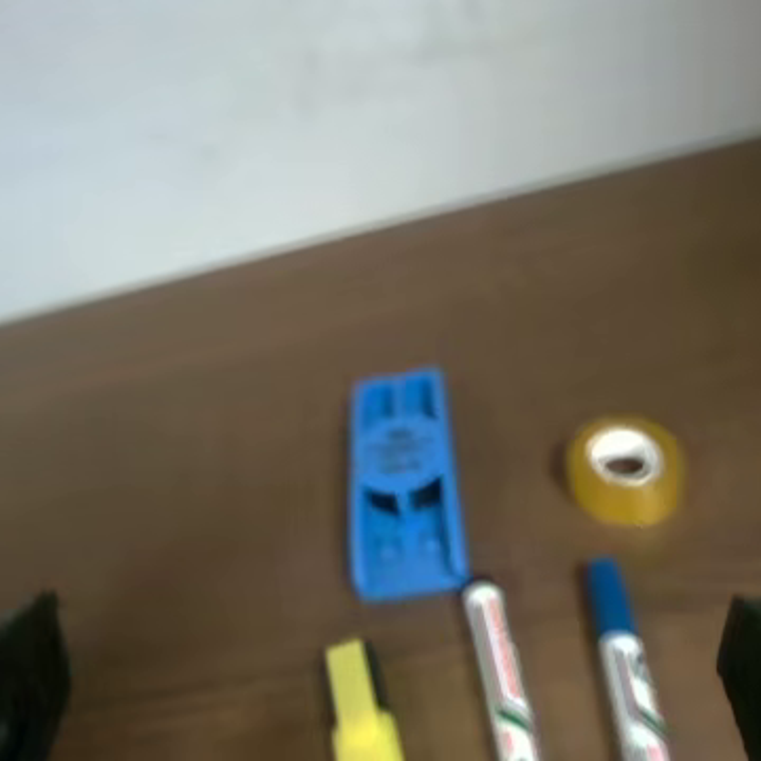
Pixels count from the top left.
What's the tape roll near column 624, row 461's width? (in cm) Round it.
5 cm
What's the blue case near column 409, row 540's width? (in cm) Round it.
5 cm
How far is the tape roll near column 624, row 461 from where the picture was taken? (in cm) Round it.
35 cm
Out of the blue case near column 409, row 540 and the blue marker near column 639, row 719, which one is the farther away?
The blue case
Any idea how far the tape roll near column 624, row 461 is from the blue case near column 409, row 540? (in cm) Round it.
12 cm
